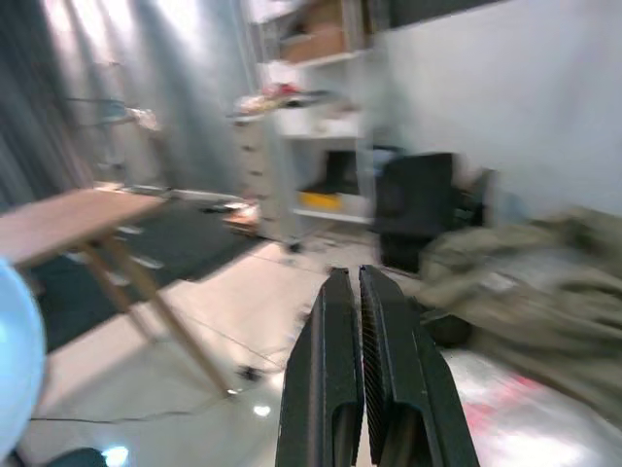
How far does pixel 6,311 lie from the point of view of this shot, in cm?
18.9 cm
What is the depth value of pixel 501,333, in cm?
83.2 cm
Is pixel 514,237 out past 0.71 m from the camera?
yep
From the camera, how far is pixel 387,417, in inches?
2.7 in
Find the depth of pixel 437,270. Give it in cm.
98.5 cm
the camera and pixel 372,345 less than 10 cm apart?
yep
